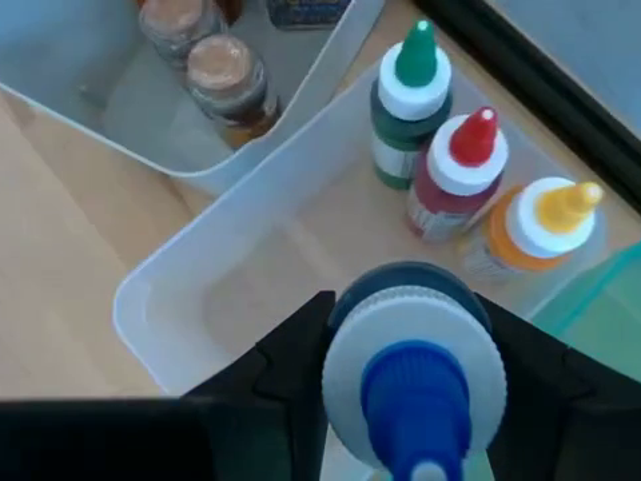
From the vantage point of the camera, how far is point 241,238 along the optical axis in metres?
0.237

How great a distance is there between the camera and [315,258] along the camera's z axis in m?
0.252

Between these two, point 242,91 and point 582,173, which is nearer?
point 242,91

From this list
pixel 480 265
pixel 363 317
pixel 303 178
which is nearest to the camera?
pixel 363 317

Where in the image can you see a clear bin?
(163,307)

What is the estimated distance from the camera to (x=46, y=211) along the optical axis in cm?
27.9

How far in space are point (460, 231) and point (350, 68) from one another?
12.5 centimetres

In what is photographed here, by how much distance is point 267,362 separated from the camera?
70 millimetres

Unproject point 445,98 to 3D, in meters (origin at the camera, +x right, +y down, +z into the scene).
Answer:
(0.049, -0.056, 0.166)

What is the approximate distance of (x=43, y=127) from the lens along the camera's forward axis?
11.43 inches

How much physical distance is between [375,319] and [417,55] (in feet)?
0.374

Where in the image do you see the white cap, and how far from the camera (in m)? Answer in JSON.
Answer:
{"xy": [474, 386], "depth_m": 0.066}

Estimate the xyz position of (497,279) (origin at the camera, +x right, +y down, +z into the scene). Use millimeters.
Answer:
(90, 20, 212)

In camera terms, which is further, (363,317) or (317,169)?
(317,169)

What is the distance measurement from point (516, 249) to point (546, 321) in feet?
0.124

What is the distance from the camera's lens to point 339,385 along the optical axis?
68 mm

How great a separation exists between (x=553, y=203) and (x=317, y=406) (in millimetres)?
105

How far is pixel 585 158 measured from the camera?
237 mm

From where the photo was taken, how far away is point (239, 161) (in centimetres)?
18.6
